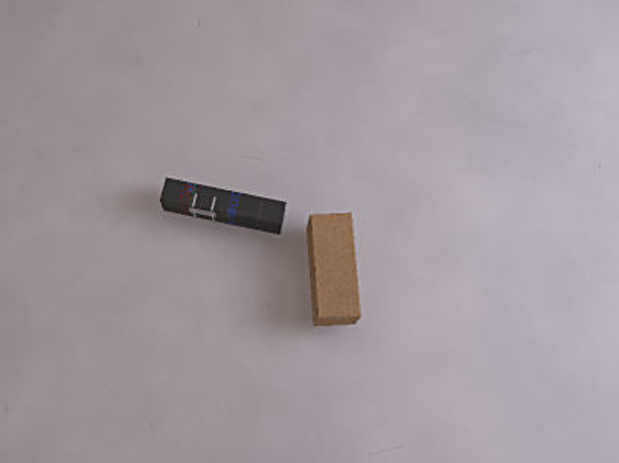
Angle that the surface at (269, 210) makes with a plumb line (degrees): 90 degrees
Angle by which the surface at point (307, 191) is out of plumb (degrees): 90 degrees
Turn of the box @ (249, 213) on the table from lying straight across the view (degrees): 11 degrees
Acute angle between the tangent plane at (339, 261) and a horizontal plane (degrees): 0 degrees
